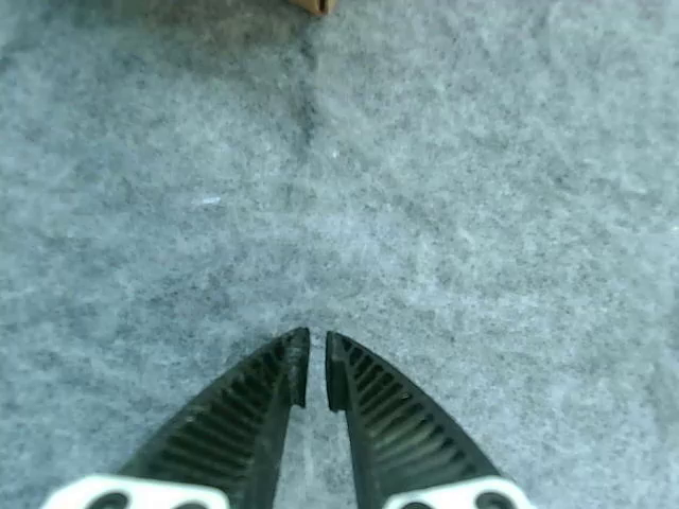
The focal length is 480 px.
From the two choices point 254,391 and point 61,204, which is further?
point 61,204

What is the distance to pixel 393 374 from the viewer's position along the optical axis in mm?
106

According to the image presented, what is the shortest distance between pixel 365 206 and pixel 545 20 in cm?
8.4

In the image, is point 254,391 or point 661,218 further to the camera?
point 661,218

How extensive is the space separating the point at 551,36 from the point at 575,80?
0.016 metres

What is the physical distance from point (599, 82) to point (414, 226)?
0.250ft

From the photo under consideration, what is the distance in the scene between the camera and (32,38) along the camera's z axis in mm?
136

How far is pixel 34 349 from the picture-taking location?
12.5cm

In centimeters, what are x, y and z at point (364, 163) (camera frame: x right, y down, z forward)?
(0.4, -2.7, 14.0)

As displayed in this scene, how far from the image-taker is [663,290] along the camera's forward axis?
144 millimetres

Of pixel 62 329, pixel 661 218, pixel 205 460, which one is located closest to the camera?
pixel 205 460

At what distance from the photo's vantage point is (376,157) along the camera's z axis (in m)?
0.140

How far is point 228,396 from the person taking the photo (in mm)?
98

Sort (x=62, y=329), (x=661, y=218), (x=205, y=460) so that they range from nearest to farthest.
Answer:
(x=205, y=460) < (x=62, y=329) < (x=661, y=218)

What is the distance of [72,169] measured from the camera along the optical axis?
13.2 centimetres

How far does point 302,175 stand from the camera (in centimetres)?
13.8

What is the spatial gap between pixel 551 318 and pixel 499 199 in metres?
0.038

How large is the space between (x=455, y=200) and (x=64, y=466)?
12.7 cm

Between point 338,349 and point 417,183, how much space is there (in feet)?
0.182

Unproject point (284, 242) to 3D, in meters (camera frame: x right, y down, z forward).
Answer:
(-0.019, -0.004, 0.135)

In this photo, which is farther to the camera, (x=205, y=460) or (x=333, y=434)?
(x=333, y=434)

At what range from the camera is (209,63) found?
0.460ft

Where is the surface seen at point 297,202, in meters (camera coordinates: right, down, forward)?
(-0.016, -0.015, 0.136)
